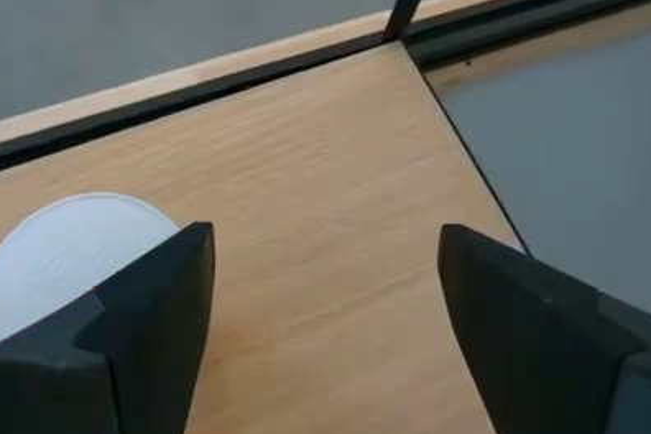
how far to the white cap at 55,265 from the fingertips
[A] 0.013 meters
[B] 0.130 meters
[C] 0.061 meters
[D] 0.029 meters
C
